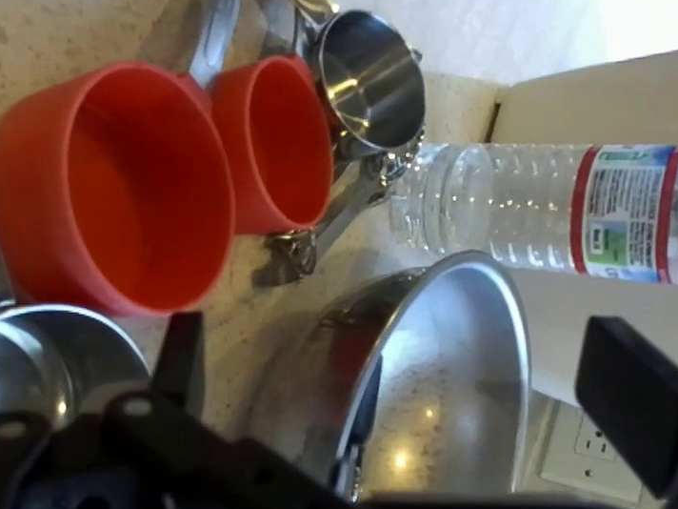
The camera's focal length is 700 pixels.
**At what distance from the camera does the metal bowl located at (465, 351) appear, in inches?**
Roughly 14.6 inches

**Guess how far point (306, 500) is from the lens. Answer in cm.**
Roughly 8.6 centimetres

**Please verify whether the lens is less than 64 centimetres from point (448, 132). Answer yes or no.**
Yes

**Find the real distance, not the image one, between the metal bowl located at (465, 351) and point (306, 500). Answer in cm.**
Roughly 29.4 centimetres

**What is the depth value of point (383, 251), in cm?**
Roughly 39.1 centimetres

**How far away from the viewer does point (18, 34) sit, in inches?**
Roughly 7.6 inches

